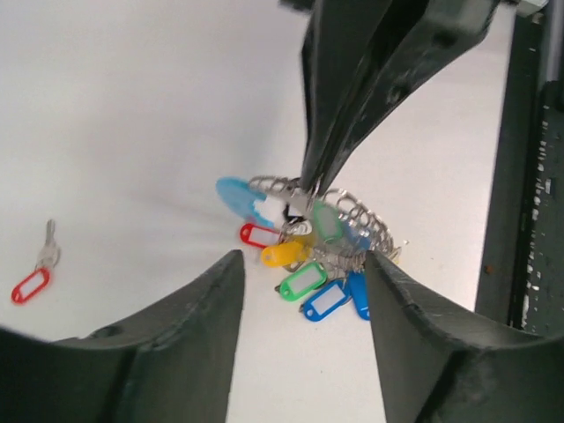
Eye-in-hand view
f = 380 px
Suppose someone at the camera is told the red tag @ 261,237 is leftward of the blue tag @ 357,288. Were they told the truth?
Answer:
Yes
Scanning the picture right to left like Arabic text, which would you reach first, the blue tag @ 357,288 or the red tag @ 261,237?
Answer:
The blue tag
